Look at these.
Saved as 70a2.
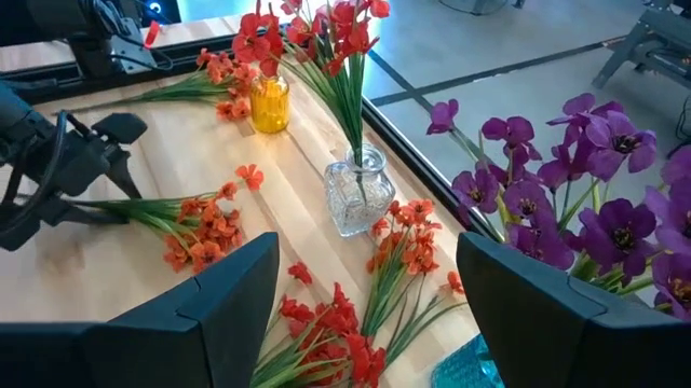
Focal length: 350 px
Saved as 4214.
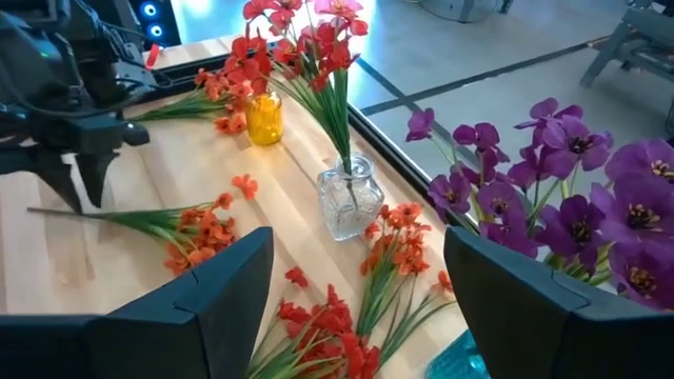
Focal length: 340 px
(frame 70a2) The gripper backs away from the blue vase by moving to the left.
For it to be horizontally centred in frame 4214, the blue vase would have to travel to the left.
